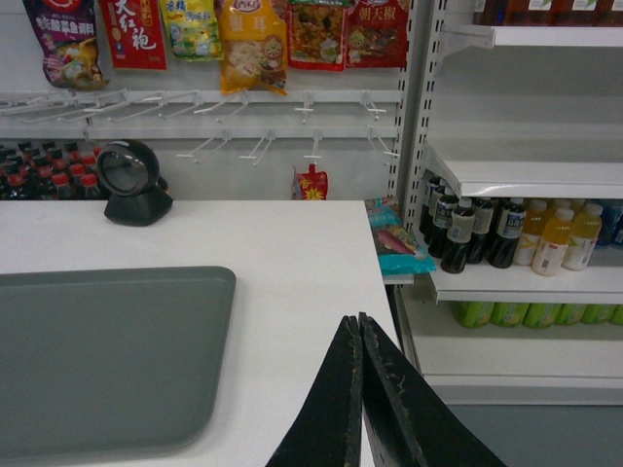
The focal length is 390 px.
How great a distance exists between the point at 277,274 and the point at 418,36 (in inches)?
31.82

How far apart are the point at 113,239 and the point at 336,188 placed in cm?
72.0

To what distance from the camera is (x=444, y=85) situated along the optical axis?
1062 millimetres

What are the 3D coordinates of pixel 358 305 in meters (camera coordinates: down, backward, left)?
(0.081, -0.489, -0.050)

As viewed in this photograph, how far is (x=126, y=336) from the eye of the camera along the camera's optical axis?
432 mm

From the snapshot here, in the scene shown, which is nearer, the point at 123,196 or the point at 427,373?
the point at 123,196

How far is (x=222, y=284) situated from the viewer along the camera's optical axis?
0.509 m

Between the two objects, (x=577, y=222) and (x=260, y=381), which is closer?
(x=260, y=381)

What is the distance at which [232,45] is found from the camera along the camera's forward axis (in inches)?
37.44

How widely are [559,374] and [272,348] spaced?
3.432ft

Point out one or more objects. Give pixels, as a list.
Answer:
- glossy white shelf board (526,176)

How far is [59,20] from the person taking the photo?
2.995 ft

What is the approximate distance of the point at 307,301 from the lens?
0.494m

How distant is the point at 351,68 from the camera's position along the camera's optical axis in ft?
3.287

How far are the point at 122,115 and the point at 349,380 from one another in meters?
1.203

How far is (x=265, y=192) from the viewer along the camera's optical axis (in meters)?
1.204

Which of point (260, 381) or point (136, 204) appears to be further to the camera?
point (136, 204)

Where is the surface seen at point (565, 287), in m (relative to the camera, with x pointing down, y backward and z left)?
(0.121, -1.009, -0.642)
